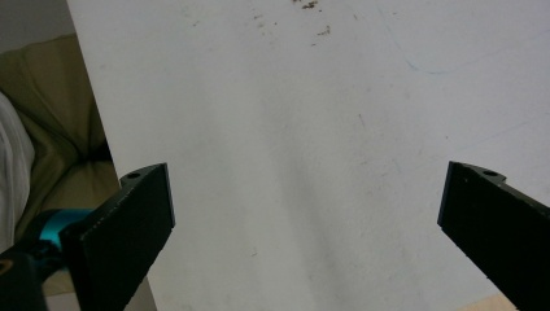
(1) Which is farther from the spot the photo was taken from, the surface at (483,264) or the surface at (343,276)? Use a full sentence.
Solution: Measured from the camera, the farther of the surface at (483,264) and the surface at (343,276) is the surface at (343,276).
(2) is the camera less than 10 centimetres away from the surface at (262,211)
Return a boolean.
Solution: False
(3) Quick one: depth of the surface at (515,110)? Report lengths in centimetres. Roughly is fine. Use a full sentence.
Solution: Measured from the camera, the surface at (515,110) is 26 centimetres away.
